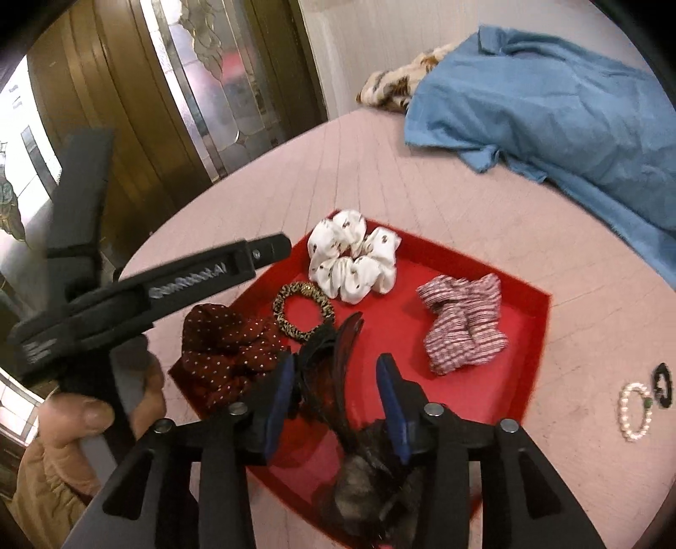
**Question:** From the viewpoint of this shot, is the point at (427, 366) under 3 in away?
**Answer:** No.

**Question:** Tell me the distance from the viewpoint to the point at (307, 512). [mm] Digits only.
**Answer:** 116

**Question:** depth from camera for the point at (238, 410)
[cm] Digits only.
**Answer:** 7.6

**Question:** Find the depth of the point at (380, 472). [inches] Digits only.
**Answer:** 4.7

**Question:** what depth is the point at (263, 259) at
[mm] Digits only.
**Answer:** 149

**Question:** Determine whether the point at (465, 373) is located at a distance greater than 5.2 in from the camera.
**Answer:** Yes.

